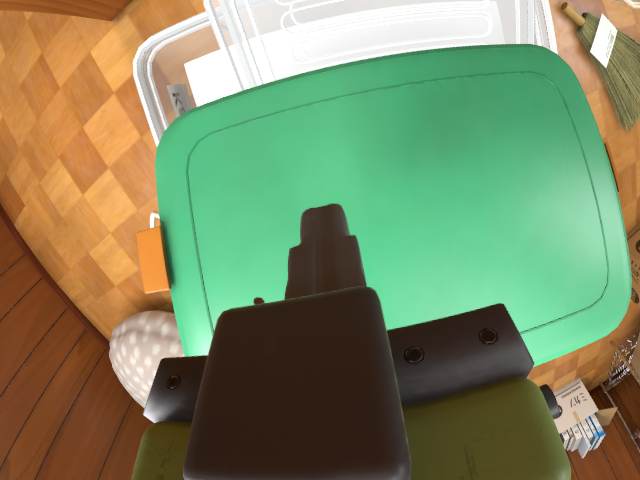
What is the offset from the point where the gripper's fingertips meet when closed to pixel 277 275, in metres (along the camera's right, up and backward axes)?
(-0.033, -0.030, -0.057)

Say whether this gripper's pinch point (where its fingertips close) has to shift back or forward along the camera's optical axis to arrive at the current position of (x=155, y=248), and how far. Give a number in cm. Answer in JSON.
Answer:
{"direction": "forward", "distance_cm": 6.6}

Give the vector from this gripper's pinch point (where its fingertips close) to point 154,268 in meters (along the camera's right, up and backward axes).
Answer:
(-0.132, -0.027, -0.065)

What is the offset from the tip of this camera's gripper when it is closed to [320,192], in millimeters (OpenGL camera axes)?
(-3, 27, -56)

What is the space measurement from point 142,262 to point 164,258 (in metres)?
0.023

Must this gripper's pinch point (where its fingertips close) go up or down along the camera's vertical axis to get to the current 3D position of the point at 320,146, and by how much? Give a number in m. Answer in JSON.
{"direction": "up", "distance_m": 0.060}

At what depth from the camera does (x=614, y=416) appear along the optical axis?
1.029 meters

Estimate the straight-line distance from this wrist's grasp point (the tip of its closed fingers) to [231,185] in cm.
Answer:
10.1

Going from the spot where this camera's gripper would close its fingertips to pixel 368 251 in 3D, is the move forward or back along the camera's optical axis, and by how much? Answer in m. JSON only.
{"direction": "forward", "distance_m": 0.049}

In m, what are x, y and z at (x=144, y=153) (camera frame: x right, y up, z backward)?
(-0.436, 0.215, -0.686)

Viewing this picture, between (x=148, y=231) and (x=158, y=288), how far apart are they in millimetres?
46

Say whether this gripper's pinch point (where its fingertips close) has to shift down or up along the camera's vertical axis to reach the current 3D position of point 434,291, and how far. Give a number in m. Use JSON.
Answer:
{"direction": "down", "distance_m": 0.040}

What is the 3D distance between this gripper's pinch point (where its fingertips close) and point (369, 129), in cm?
9.5

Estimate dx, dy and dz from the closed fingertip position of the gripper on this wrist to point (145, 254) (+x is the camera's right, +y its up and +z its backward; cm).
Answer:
(-14.2, -1.7, -6.7)

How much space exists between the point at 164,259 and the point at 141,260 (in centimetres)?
2.4

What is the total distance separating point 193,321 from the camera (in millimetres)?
222

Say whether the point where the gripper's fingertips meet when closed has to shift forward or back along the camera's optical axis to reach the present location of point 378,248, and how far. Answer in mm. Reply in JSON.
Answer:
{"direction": "forward", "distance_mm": 48}

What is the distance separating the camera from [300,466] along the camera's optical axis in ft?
0.105

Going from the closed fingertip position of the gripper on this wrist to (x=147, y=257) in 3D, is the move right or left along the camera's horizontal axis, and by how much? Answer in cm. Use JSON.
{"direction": "left", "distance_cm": 14.0}

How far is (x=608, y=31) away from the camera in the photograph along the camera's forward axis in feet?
1.481
